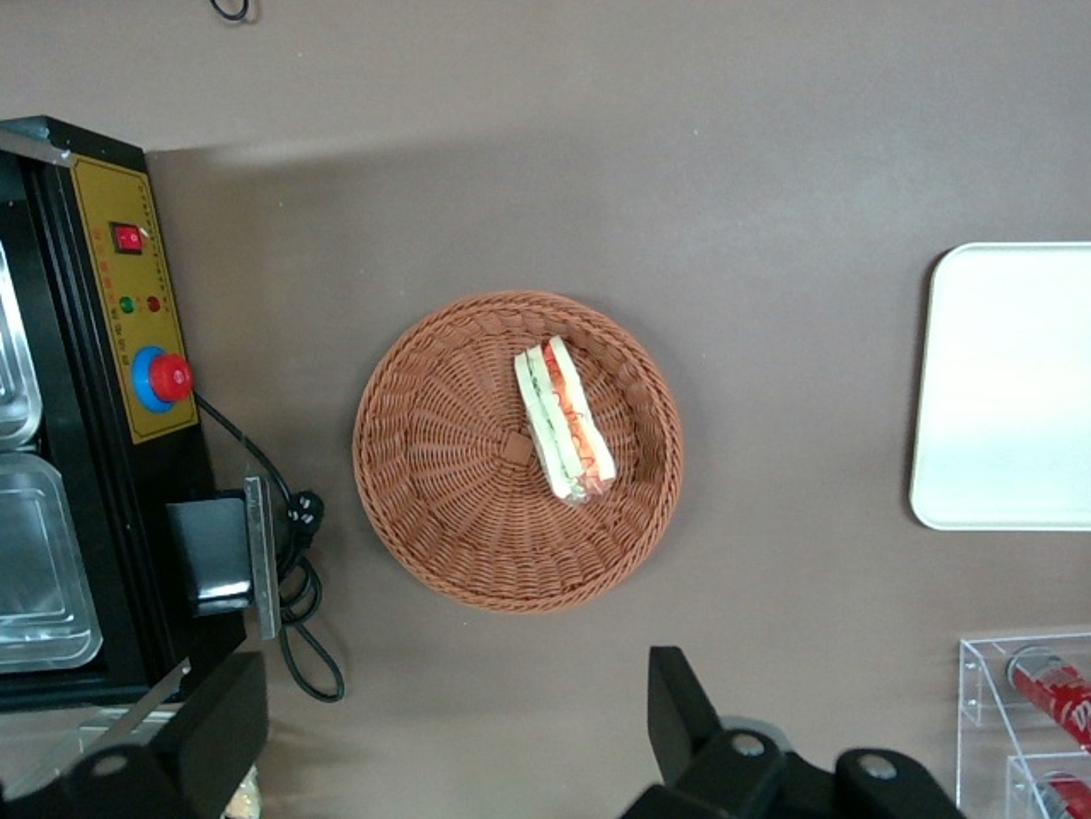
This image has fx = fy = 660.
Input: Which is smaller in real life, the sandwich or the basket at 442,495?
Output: the sandwich
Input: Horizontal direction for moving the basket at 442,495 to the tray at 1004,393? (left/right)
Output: right
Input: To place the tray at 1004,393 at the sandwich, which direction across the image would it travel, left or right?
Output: left
